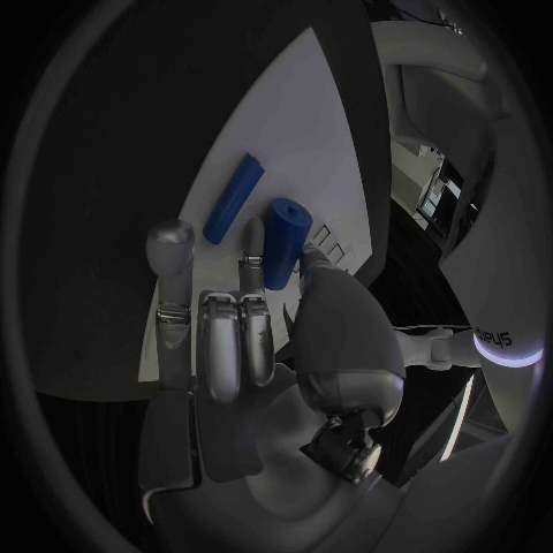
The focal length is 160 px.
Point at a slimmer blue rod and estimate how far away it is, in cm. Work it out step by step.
Position in the image: (235, 199)
Opposite edges: (206, 240), (257, 159)
Apparent span = √((257 - 206)² + (240 - 159)²) = 96 px
Physical span ≈ 5.2 cm
Depth = focal length · physical span / apparent span = 160 · 5.2 / 96 = 8.7 cm
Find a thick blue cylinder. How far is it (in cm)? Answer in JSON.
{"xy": [280, 242], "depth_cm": 10.9}
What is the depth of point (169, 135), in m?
0.06
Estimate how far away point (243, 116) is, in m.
0.07
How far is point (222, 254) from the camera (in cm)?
12.5
